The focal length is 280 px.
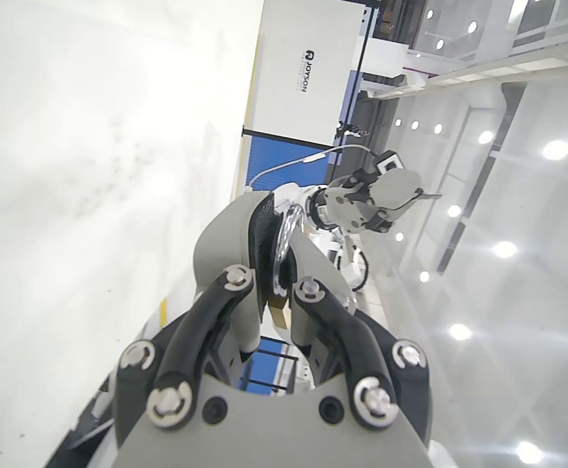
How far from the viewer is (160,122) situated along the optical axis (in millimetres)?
278

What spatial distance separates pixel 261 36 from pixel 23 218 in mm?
3192

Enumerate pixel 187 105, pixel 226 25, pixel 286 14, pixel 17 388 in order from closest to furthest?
pixel 17 388 → pixel 187 105 → pixel 226 25 → pixel 286 14

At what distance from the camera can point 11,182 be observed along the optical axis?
0.469 feet

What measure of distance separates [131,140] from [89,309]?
16.2 centimetres

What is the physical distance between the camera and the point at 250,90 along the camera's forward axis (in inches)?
115.31

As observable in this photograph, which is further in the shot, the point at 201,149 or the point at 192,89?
the point at 201,149

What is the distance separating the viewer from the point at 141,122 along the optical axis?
0.246 m

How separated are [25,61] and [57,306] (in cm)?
17.4

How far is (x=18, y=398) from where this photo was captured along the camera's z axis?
19.2cm

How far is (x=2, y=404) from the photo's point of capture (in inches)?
6.93

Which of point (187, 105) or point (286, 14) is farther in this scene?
point (286, 14)

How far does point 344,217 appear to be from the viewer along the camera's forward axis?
364mm

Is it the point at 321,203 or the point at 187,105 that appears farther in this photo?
the point at 321,203

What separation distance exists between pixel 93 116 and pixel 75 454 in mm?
866

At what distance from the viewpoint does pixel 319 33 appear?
254.2 centimetres

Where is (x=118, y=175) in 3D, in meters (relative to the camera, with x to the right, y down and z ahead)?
(-0.146, -0.051, 0.236)

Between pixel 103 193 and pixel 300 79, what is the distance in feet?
9.892

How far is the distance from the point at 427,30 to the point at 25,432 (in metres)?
9.640

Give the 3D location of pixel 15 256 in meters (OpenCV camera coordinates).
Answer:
(-0.165, 0.014, 0.160)

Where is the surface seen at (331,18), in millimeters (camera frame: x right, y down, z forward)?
(452, -2033, 2462)

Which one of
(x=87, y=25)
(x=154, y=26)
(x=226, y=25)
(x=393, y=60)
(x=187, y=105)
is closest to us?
(x=87, y=25)

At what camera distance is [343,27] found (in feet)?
8.128
